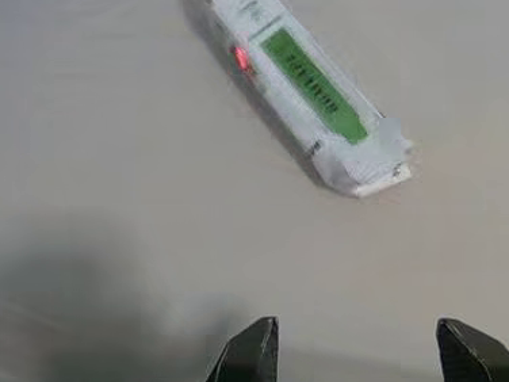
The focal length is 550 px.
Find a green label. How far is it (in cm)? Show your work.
Location: (309, 80)
Opposite edges: (271, 37), (359, 140)
Apparent size = sqrt((359 - 271)**2 + (140 - 37)**2) = 135 px
True size ~ 7.5 cm
Depth = focal length * true size / apparent size = 550 * 7.5 / 135 = 30.6 cm
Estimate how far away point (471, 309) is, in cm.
29.1
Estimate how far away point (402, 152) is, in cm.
28.1
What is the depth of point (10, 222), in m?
0.306
